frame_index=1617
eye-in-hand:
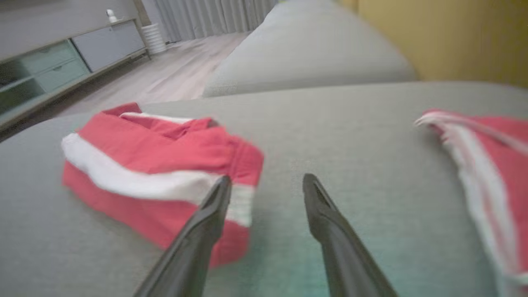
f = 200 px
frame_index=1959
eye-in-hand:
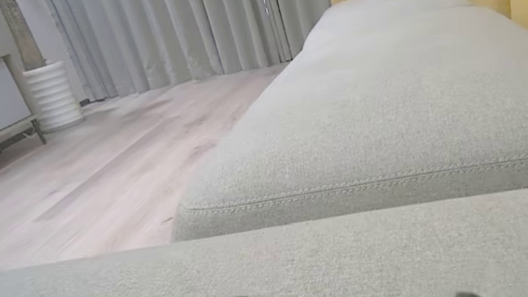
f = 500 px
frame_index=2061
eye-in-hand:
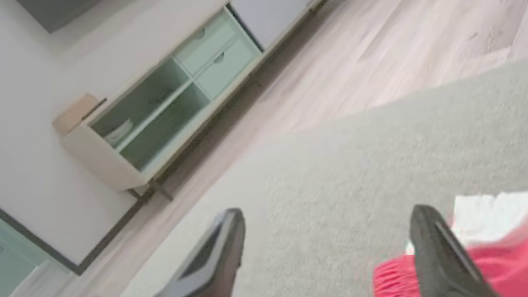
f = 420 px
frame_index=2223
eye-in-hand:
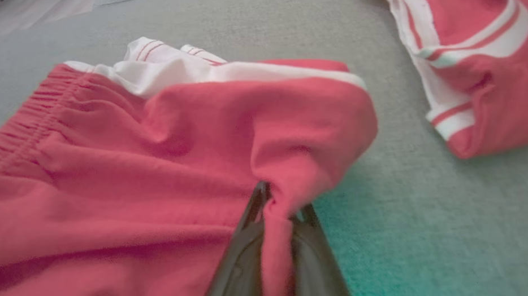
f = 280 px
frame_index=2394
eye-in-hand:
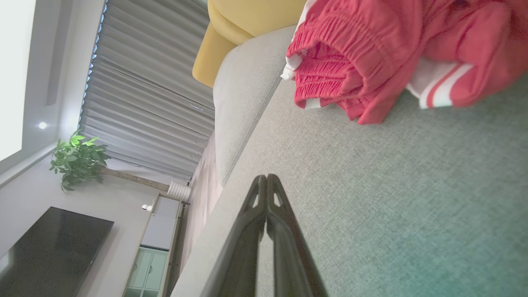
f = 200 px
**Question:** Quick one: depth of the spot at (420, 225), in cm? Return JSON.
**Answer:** {"value_cm": 10.5}

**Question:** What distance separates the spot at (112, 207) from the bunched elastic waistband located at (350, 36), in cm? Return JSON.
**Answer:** {"value_cm": 350.1}

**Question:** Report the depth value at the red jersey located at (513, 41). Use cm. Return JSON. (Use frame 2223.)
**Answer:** {"value_cm": 12.7}

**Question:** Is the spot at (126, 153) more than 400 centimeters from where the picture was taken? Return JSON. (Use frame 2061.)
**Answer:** {"value": false}

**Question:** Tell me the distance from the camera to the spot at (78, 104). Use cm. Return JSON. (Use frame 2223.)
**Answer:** {"value_cm": 11.1}

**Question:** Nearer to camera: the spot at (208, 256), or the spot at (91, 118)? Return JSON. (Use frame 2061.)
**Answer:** {"value": "spot at (208, 256)"}

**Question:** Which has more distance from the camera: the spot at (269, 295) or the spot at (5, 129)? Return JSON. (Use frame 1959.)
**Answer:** {"value": "spot at (5, 129)"}

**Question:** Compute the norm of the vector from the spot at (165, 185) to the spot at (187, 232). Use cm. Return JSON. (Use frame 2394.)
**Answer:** {"value_cm": 122.7}

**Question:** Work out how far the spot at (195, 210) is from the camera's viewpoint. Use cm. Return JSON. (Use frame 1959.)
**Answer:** {"value_cm": 57.0}

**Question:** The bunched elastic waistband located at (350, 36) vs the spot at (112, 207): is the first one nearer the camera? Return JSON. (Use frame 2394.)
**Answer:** {"value": true}

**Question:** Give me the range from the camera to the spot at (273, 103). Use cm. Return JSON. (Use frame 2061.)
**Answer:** {"value_cm": 213.1}

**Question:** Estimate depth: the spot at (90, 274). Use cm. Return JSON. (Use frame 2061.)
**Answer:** {"value_cm": 199.9}

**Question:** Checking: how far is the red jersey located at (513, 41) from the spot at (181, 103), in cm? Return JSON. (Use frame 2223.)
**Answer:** {"value_cm": 15.4}

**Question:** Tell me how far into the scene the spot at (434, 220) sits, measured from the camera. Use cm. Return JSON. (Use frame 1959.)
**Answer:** {"value_cm": 30.4}

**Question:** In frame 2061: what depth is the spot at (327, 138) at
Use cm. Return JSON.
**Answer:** {"value_cm": 42.1}

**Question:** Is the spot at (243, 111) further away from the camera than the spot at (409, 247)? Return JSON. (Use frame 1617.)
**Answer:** {"value": true}

